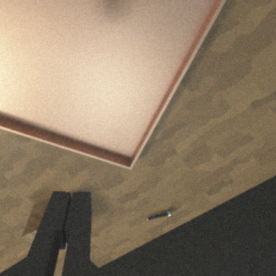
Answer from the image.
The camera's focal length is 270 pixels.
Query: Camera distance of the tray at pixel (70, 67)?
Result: 192 mm.
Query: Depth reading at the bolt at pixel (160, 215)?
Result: 285 mm.
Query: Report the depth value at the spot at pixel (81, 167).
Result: 251 mm.
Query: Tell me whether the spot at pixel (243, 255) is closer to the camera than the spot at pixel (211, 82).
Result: No.
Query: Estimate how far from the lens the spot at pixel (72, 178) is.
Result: 260 mm.
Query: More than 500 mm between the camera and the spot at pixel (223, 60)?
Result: No.
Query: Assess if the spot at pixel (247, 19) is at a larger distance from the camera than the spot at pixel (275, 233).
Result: No.
